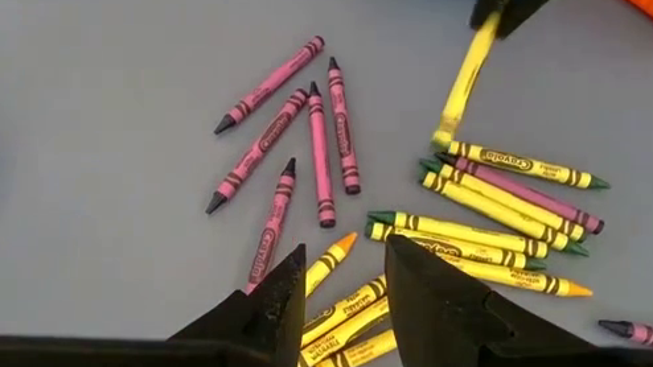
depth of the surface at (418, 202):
9.3 in
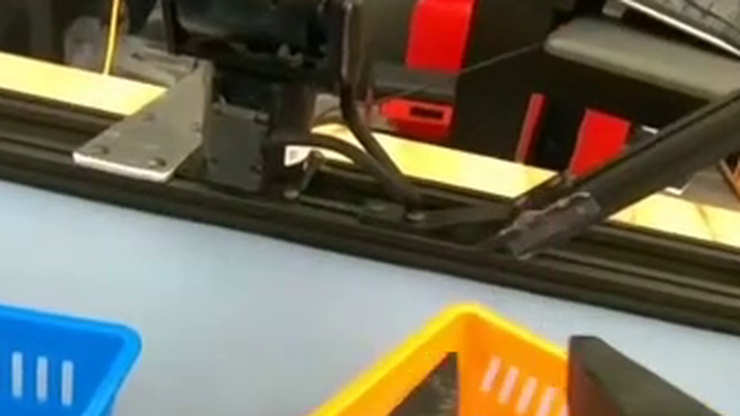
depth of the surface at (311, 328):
12.2 in
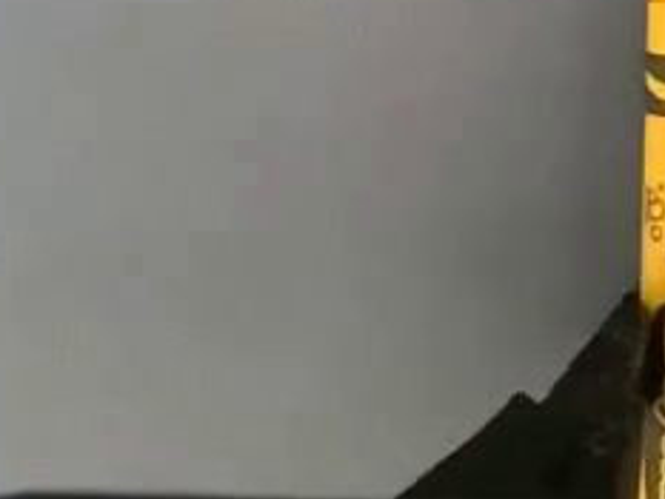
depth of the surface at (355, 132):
4.0 in
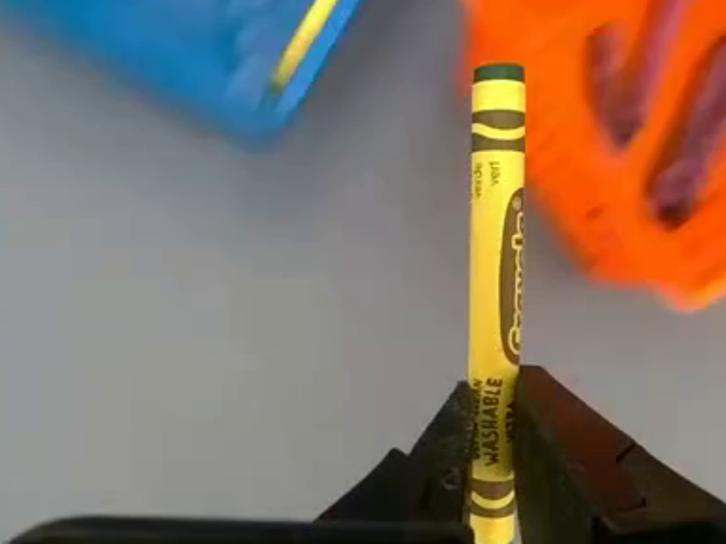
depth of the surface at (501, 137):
3.8 in
